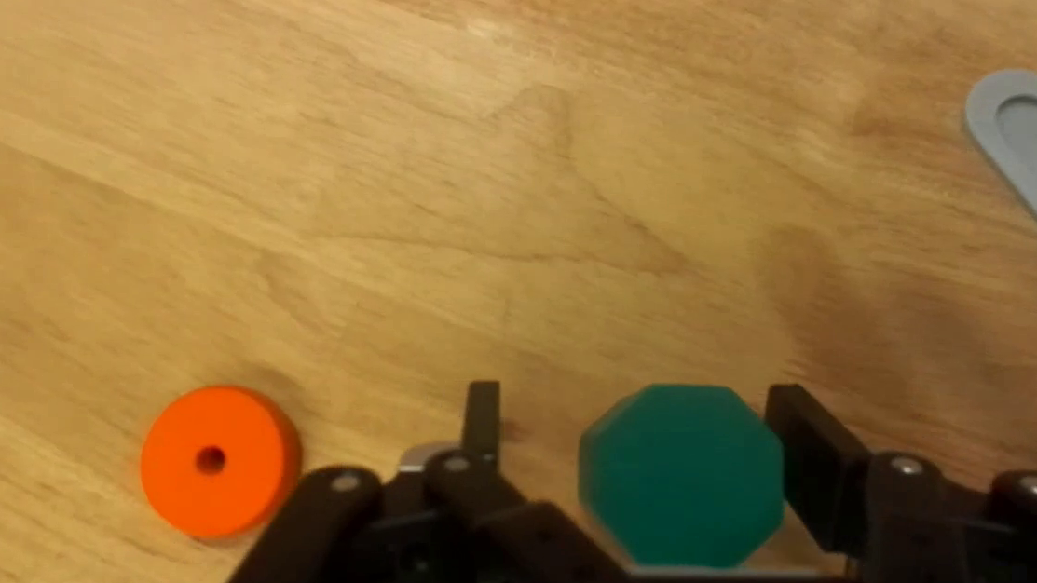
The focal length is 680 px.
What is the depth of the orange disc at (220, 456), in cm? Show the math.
Actual span ≈ 3.7 cm
Edge pixels: (171, 523), (266, 397)
Span in pixels = √((266 - 171)² + (523 - 397)²) = 158 px
Depth = focal length · actual span / span in pixels = 680 · 3.7 / 158 = 15.9 cm
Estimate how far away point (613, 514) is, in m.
0.133
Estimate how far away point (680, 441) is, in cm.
13.4
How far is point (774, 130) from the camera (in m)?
0.184
